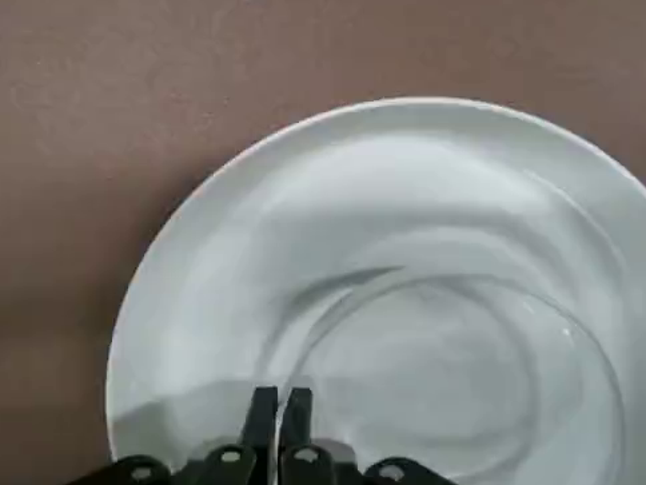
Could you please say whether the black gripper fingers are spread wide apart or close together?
Close together
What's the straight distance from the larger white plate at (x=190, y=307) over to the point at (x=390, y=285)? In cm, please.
6.4
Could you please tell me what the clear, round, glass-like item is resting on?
A white plate
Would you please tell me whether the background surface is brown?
Yes, the background surface is brown.
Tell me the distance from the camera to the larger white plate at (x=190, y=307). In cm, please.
16.3
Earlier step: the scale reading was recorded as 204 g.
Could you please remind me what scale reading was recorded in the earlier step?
204 g
